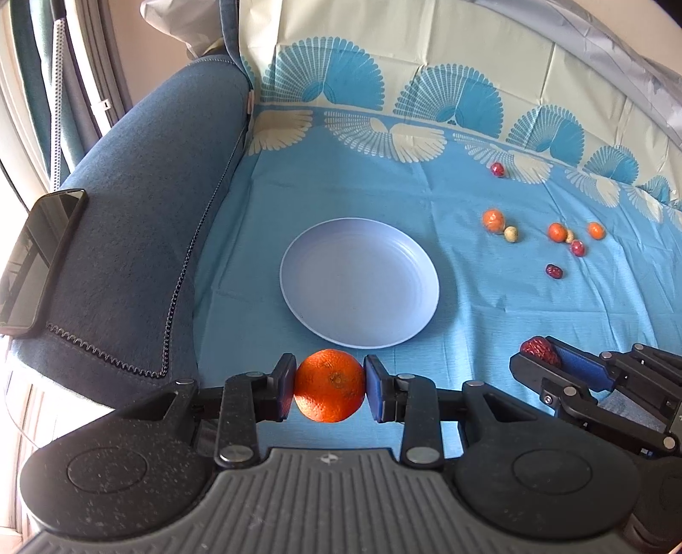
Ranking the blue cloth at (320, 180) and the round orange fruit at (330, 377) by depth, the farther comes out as the blue cloth.
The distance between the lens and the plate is 40.6 cm.
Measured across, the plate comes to 19.8 cm.
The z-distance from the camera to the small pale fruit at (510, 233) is 46.5 cm.
